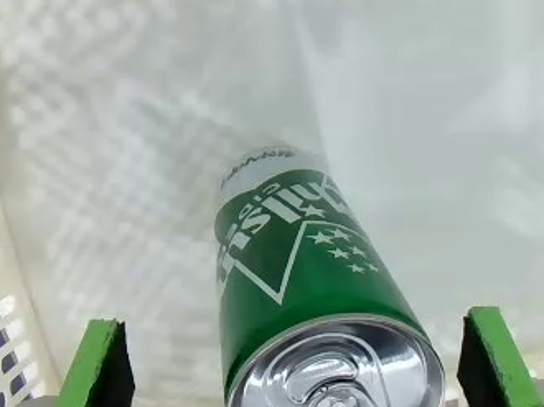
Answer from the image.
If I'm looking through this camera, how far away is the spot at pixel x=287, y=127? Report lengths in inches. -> It's about 9.6 in away.
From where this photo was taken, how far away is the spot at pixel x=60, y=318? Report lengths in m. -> 0.264 m.
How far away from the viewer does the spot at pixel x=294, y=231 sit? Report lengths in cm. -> Maybe 16.3 cm.
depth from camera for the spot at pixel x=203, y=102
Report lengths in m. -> It's 0.236 m away.
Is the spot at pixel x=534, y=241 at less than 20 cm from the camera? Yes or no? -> no
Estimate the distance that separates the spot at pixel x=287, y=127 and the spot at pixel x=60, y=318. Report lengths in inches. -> It's about 5.4 in.
